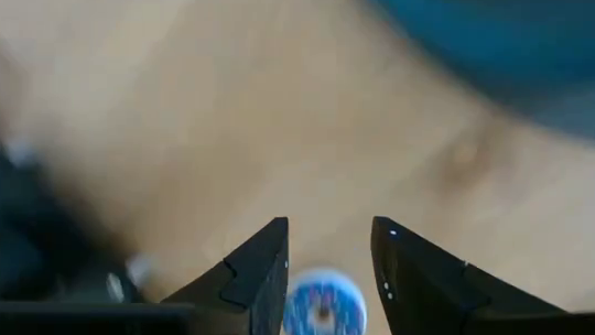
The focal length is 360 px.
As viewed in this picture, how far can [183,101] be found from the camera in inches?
7.52

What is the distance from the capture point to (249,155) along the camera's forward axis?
195mm

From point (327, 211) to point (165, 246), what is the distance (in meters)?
0.102

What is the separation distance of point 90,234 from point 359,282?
0.169 meters

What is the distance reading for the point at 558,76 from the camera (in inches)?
6.13

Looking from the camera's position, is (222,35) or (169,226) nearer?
(222,35)

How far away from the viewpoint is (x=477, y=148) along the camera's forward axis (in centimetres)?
18.1

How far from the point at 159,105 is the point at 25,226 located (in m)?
0.106

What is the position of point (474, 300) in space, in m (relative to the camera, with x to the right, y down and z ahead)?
(0.029, 0.022, 0.059)

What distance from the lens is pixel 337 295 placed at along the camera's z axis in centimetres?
21.1

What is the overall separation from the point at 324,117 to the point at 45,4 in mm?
160

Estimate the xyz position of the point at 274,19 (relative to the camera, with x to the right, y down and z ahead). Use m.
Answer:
(-0.011, -0.073, 0.175)

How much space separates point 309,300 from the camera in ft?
0.696

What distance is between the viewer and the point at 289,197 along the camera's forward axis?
0.199 metres

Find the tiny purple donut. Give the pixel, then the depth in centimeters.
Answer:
[324,310], 21.3 centimeters

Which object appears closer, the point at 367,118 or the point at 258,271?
the point at 258,271

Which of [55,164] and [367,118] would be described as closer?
[367,118]

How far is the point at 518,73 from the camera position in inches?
6.25
